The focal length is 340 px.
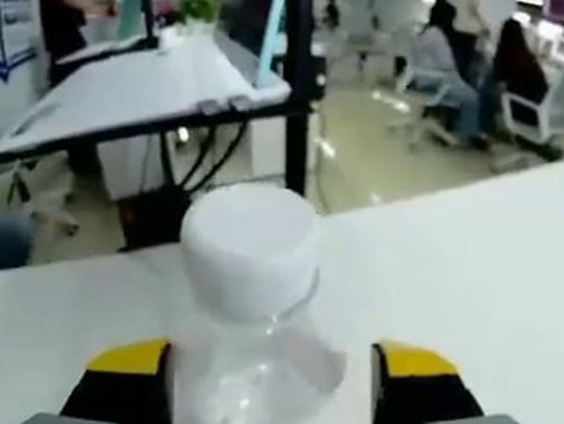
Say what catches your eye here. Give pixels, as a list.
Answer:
- bottle [253, 358]

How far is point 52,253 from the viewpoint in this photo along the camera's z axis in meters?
1.333

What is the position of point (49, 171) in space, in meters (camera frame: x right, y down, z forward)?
(-1.599, -0.260, 1.942)

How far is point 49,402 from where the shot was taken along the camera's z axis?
0.178 metres

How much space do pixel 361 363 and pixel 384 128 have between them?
8.905ft

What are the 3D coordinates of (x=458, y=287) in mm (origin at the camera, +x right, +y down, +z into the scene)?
(170, 74, 292)

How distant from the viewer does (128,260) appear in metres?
0.312

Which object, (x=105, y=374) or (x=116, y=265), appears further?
(x=116, y=265)

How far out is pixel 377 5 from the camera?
160.28 inches

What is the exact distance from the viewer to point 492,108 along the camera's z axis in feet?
7.030

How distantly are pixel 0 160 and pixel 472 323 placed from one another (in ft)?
1.425

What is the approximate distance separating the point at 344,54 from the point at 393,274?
4326 millimetres

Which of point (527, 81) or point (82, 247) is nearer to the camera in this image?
point (82, 247)

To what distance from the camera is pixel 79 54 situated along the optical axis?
103.7cm

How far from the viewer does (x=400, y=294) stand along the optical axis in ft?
0.946

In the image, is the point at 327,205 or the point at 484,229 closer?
the point at 484,229

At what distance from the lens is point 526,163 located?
2.110m

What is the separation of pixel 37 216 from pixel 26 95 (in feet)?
6.545
